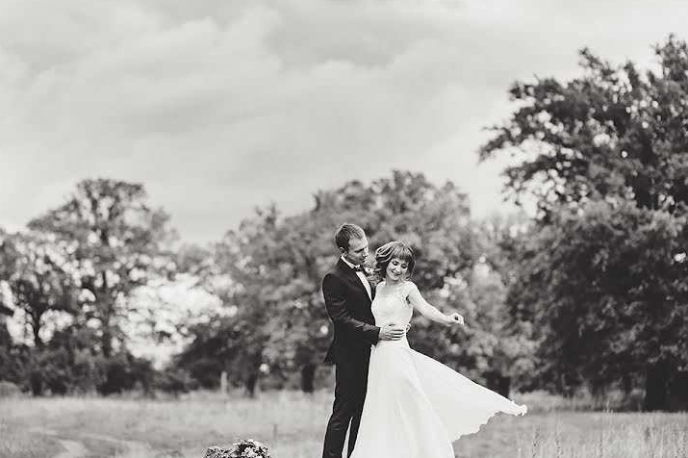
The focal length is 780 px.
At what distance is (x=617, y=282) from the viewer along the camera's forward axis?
2064cm

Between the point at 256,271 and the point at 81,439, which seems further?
the point at 256,271

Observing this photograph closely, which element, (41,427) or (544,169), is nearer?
(41,427)

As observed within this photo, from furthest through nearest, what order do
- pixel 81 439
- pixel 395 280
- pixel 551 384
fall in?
1. pixel 551 384
2. pixel 81 439
3. pixel 395 280

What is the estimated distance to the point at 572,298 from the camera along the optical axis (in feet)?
68.2

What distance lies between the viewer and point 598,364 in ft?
71.8

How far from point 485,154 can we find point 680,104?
569 centimetres

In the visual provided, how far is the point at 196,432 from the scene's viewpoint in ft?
61.5

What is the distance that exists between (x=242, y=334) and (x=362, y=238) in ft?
117

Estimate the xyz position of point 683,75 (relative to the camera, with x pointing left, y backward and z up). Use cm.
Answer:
(-942, -2202, 425)

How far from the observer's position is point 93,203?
41.4 metres

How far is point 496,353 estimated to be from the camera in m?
34.1

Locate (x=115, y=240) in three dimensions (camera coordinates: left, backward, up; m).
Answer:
(11.99, -41.10, -0.58)

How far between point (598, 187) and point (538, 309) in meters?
3.86

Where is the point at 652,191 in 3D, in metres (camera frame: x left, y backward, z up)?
(-7.97, -20.41, 0.95)

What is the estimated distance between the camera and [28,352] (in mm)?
36815

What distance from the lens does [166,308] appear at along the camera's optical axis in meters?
41.1

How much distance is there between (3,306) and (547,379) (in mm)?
24897

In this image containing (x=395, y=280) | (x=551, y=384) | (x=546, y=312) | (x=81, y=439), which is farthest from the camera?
(x=551, y=384)

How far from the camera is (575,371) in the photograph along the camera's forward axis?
75.5ft

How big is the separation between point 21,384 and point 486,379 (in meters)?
22.0

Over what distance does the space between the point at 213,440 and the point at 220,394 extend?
22201mm
